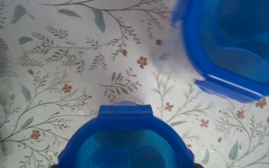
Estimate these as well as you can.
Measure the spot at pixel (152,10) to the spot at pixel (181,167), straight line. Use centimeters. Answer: 20.3
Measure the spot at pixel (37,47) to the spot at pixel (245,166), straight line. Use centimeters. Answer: 37.4
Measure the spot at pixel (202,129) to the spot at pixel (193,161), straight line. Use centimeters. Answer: 15.7
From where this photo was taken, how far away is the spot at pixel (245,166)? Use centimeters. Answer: 22.5
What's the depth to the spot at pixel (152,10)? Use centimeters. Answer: 21.9
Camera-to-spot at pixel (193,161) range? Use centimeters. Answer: 8.6
